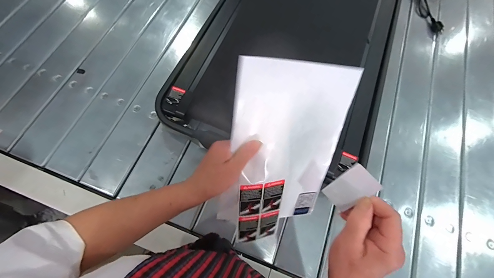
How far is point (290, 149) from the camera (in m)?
0.36
